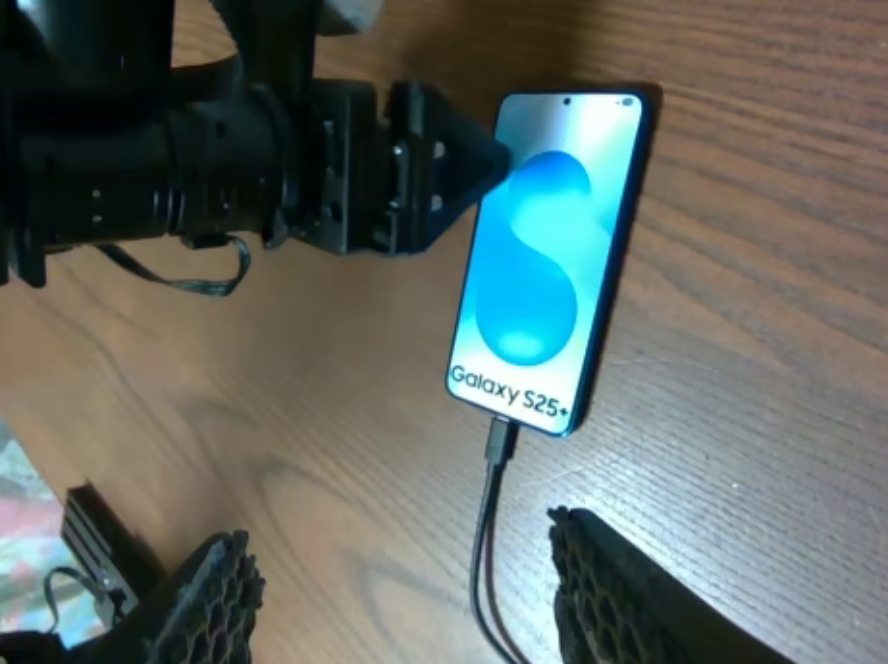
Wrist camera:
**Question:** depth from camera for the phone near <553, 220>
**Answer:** 11.5 in

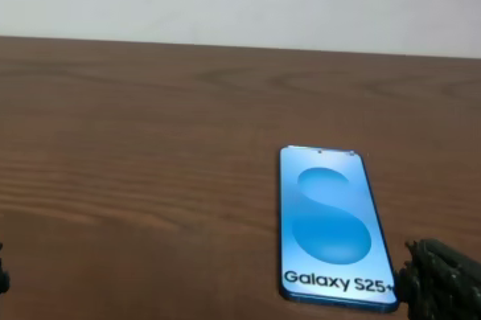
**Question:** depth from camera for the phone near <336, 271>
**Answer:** 11.0 in

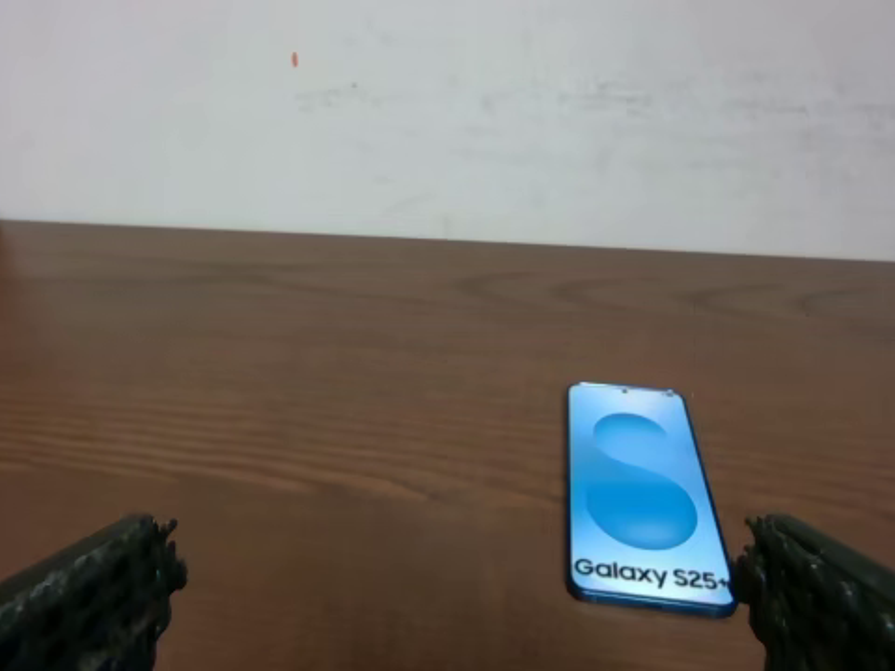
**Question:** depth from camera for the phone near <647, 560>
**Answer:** 11.0 in

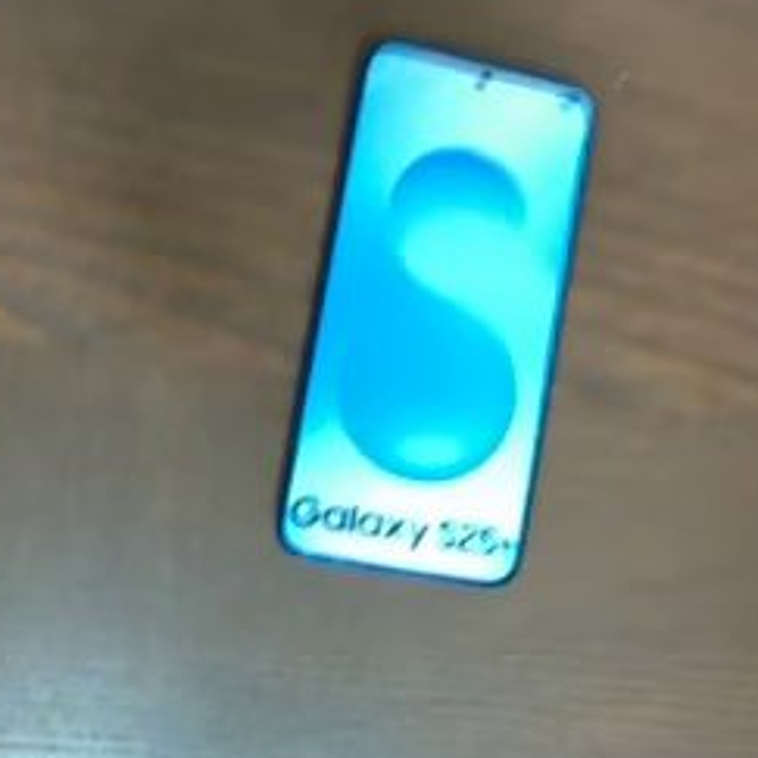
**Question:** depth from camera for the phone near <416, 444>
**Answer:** 11.9 in

